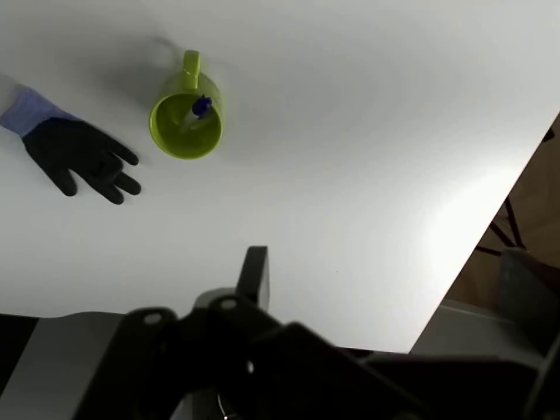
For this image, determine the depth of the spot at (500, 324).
198.9 cm
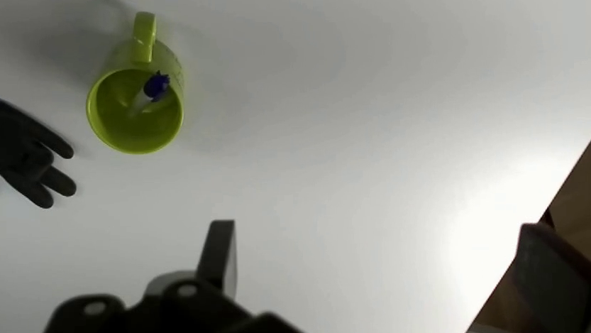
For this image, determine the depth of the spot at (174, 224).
64.6 cm
